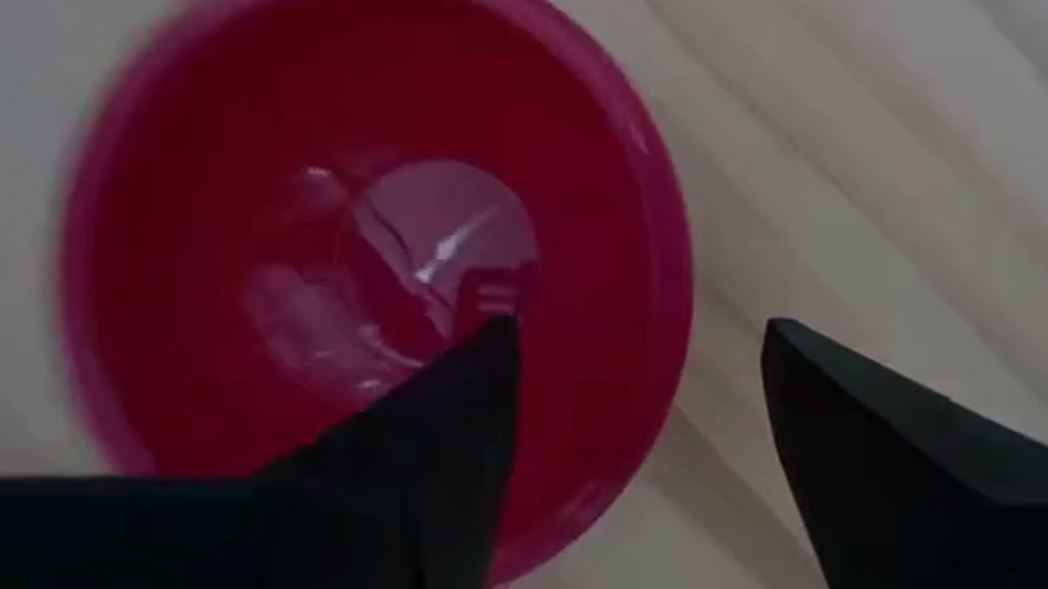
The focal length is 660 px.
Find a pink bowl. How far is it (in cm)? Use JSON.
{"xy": [375, 167], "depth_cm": 14.7}
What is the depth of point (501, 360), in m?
0.09
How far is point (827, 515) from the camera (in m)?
0.08
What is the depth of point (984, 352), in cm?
15.0
